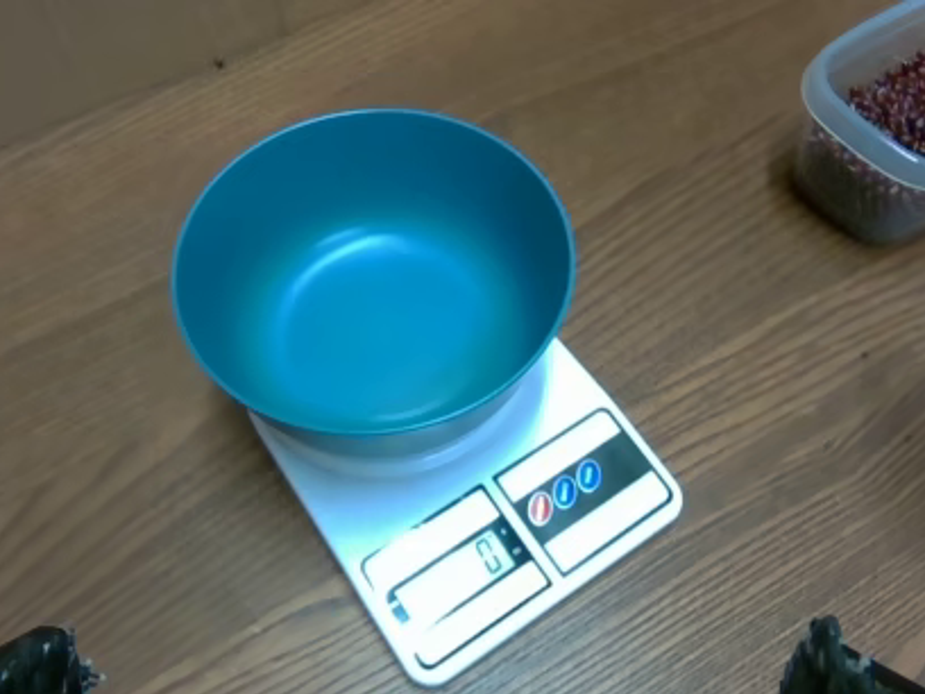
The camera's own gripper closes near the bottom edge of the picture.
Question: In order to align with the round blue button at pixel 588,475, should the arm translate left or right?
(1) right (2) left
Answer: (1)

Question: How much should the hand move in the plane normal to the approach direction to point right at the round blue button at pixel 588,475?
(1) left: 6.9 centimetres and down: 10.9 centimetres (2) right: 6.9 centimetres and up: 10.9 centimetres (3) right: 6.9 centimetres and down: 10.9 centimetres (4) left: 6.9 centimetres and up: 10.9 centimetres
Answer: (3)

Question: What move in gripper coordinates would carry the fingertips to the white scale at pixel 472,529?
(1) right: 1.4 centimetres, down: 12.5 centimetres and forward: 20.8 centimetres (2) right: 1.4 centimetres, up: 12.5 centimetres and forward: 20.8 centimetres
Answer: (1)

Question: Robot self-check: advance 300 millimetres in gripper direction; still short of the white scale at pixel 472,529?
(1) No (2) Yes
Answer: (1)

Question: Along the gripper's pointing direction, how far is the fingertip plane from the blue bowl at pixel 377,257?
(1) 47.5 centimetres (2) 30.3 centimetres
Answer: (2)

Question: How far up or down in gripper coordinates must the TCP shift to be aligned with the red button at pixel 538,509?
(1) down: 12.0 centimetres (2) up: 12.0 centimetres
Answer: (1)

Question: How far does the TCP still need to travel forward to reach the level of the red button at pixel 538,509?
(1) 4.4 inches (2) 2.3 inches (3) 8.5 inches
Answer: (3)

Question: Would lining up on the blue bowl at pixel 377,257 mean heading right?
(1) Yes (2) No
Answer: (2)

